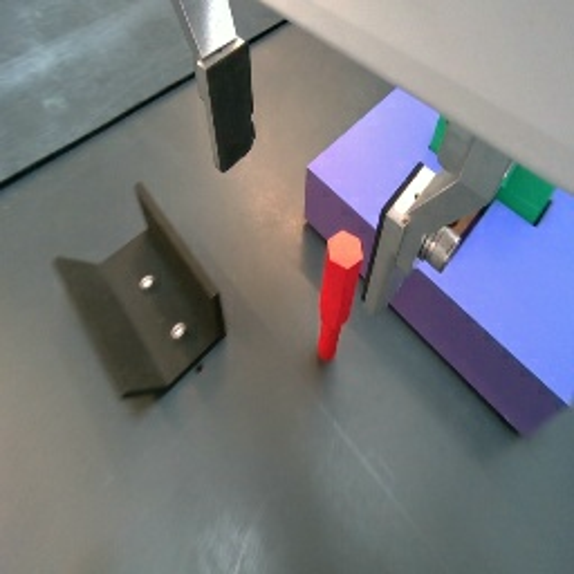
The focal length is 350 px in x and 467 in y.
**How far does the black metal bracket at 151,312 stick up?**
The black metal bracket at 151,312 rises 4.8 centimetres from the table.

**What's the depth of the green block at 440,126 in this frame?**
The scene depth at the green block at 440,126 is 30.9 centimetres.

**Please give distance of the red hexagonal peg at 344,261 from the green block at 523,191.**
Measured in 3D, the distance from the red hexagonal peg at 344,261 to the green block at 523,191 is 17.9 centimetres.

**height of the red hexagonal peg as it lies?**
The red hexagonal peg stands 10.0 centimetres high.

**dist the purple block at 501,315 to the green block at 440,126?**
Measured point to point, the purple block at 501,315 and the green block at 440,126 are 13.8 centimetres apart.

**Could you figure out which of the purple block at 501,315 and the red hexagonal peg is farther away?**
From the camera's viewpoint, the farther of the purple block at 501,315 and the red hexagonal peg is the purple block.

